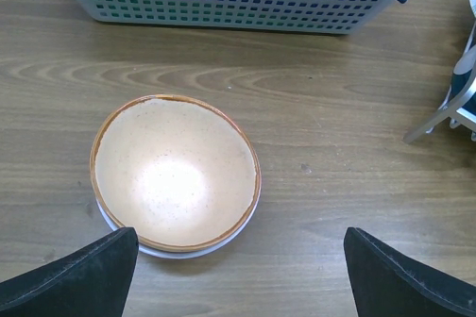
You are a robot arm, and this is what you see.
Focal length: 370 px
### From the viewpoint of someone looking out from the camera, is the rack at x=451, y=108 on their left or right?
right

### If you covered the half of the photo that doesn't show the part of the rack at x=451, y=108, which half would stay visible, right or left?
right

